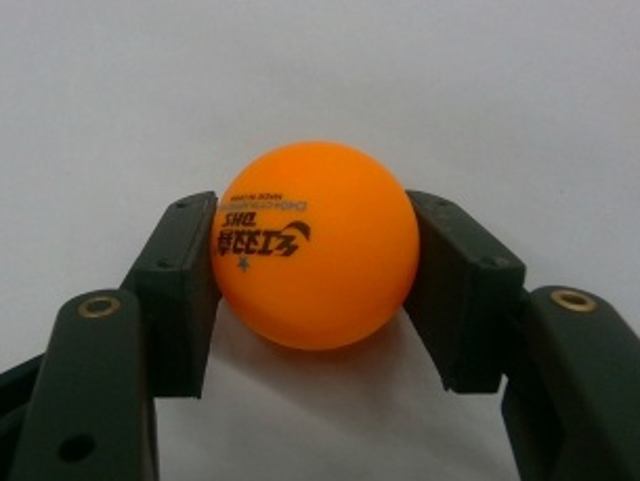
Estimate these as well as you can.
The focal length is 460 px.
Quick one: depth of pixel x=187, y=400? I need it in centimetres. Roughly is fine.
about 10 cm
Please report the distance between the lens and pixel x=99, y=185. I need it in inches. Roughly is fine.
about 5 in
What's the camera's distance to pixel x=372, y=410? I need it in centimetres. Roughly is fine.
about 10 cm
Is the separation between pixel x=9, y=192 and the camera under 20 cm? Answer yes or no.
yes
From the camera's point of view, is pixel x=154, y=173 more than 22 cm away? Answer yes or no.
no
